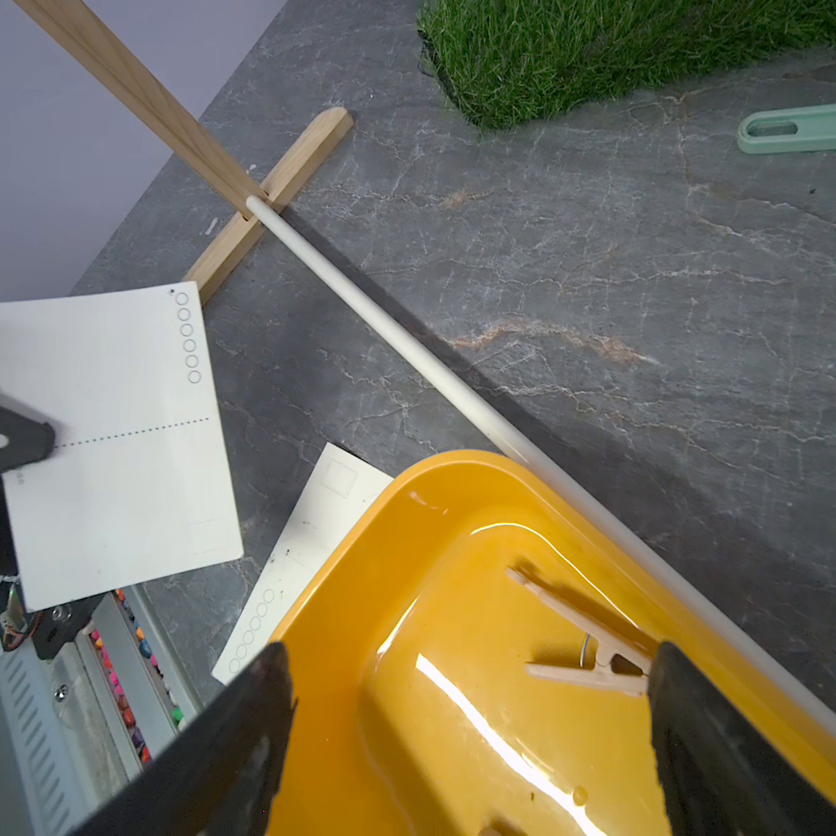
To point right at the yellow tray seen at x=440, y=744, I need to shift 1.3 centimeters to the left and 14.0 centimeters down.
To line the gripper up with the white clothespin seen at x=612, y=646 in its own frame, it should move 6.0 centimeters to the right and 8.4 centimeters down.
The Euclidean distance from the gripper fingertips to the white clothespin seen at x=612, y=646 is 12.6 centimeters.
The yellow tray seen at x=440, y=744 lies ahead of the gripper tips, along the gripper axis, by 6.7 centimeters.
